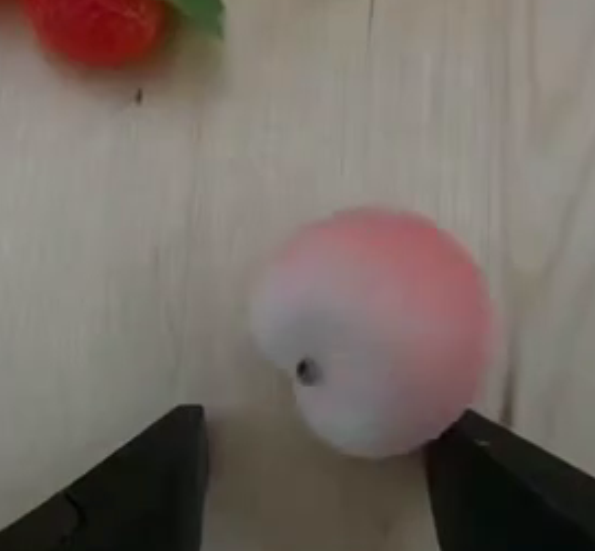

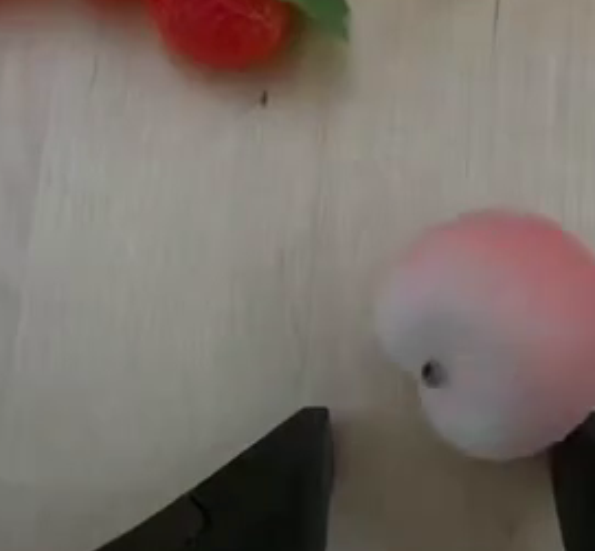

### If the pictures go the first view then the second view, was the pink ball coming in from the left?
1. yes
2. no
1.

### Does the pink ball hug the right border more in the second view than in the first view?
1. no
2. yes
2.

